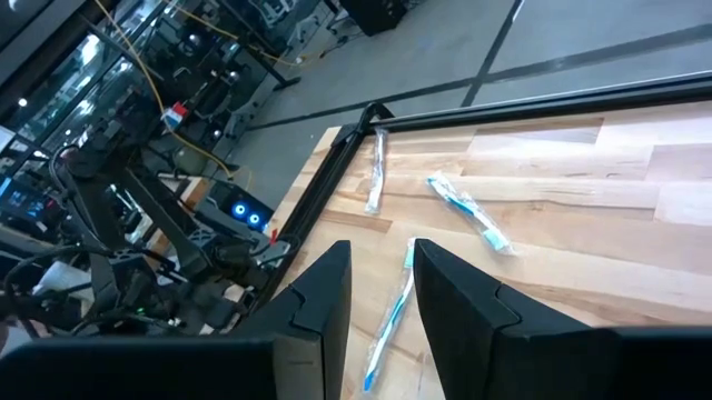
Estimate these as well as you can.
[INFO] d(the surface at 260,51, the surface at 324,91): 5.5 feet
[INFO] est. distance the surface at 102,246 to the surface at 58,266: 4.5 feet
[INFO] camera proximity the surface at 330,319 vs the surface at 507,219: the surface at 330,319
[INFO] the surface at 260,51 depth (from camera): 15.9 feet
